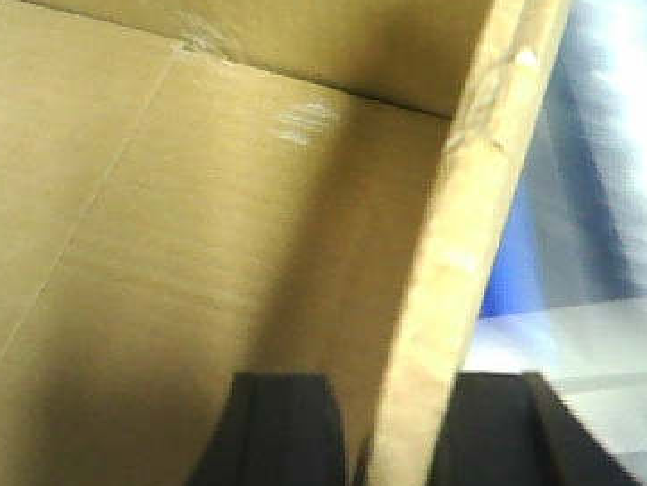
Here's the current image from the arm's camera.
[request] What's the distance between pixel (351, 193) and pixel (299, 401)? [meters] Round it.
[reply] 0.24 m
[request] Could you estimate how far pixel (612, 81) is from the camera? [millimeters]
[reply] 411 mm
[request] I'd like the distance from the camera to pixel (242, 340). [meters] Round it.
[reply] 0.31 m
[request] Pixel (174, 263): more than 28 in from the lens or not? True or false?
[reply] false
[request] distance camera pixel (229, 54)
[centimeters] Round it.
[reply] 36 cm
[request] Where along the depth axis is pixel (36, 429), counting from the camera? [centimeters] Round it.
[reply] 30 cm
